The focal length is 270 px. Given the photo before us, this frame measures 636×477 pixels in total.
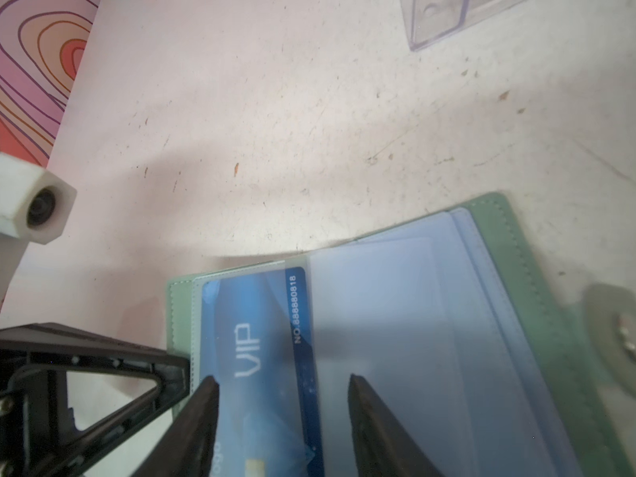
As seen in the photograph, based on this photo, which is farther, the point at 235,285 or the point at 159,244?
the point at 159,244

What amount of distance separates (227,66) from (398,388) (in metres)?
0.24

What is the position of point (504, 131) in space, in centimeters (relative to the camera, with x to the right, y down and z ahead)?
(7.3, -4.0, 11.9)

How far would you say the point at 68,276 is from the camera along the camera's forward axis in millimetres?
260

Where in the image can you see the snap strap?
(624,343)

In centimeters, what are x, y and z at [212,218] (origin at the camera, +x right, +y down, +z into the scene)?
(-7.5, -1.3, 17.9)

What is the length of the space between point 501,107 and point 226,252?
15.3 centimetres

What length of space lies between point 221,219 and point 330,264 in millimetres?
91

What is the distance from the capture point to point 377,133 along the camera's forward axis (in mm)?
142

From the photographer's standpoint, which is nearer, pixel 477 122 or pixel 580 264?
pixel 580 264

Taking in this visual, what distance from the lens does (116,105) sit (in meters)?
0.31

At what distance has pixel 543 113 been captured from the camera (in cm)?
11.5

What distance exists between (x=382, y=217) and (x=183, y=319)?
0.361 feet

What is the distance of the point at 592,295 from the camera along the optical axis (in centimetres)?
9.7

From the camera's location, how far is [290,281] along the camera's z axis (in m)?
0.12

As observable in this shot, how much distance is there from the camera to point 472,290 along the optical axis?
109 mm

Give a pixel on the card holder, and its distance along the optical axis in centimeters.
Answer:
(500,231), 11.1 centimeters

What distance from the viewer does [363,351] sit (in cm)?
11.2

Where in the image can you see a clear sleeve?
(389, 314)

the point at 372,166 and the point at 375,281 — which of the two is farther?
the point at 372,166
